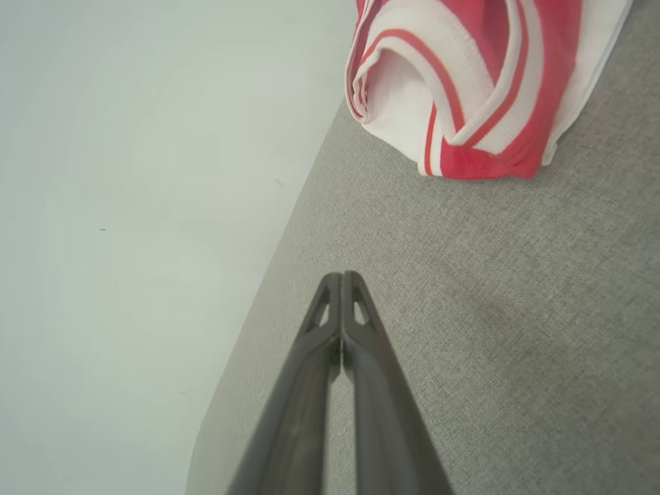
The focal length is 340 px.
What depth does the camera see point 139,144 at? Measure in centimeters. About 49.6 cm from the camera.
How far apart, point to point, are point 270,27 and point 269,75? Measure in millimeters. Just about 55 mm.
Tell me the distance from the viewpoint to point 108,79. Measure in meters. Point 108,79 sits about 0.458 m away.
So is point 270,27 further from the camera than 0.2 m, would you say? Yes
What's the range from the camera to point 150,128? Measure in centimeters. The camera is 49.1 cm from point 150,128.
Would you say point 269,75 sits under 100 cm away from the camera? Yes
